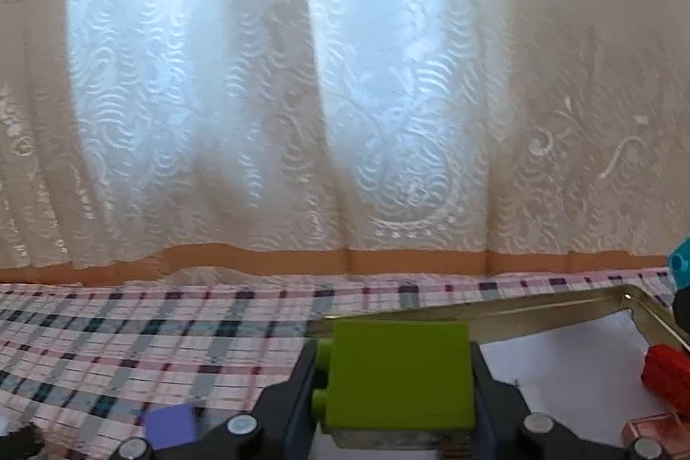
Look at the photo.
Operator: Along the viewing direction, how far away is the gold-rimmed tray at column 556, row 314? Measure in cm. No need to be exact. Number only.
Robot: 30
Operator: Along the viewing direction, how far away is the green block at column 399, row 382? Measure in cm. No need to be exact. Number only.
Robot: 9
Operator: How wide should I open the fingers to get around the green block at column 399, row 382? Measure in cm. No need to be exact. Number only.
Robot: 4
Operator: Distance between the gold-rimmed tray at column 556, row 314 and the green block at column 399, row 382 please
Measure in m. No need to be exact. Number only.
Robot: 0.25
